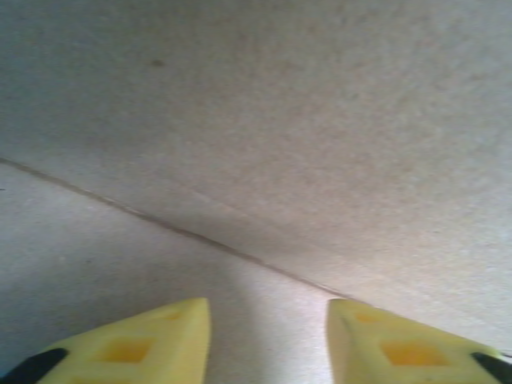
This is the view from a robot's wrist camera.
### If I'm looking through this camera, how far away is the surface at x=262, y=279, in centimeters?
11.6

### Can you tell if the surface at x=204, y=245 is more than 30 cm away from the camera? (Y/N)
N.

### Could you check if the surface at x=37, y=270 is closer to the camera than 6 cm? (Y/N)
N.

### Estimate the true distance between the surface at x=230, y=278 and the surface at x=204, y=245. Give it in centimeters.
1.4

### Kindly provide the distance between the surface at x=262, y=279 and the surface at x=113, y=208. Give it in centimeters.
5.3

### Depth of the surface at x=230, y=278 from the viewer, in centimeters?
11.0

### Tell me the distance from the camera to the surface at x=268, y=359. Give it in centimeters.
10.6

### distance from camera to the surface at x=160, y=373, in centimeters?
5.8

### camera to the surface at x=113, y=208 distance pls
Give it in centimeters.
10.2

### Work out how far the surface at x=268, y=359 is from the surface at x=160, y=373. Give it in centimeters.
5.6

